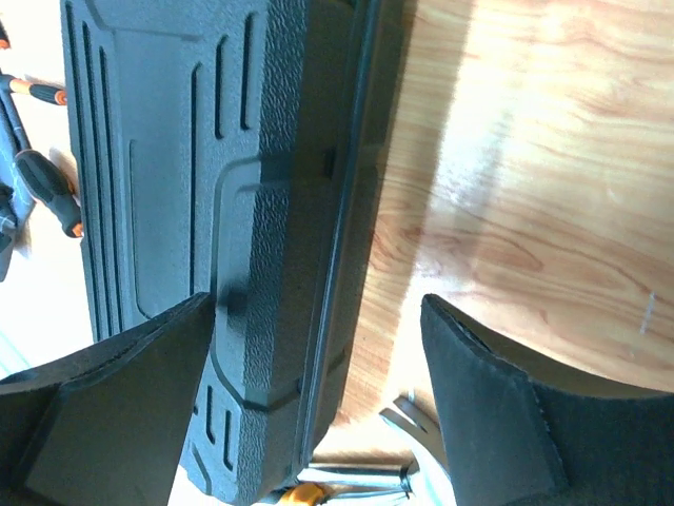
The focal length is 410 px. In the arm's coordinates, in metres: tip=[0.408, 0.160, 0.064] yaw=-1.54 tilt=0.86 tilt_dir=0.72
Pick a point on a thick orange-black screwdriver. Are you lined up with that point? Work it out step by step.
Thick orange-black screwdriver: at (50, 187)
Spot straight below the gripper: (337, 294)
Offset right in the image ≈ -0.308 m
Offset up in the image ≈ 0.026 m
Image right, in the arm's axes = (cos(yaw), sin(yaw)) = (cos(-1.54), sin(-1.54)) = (0.031, -1.000)
Image up, in the arm's axes = (-sin(yaw), cos(yaw)) = (1.000, 0.031)
Move = offset right × image right + offset up × image up = -0.308 × (0.031, -1.000) + 0.026 × (1.000, 0.031) = (0.016, 0.309) m
New position = tip + move = (0.408, 0.160) + (0.016, 0.309) = (0.424, 0.469) m
Distance to move = √(0.016² + 0.309²) = 0.309 m
Lined up (within 0.02 m)? 0.309 ≥ 0.02, so no
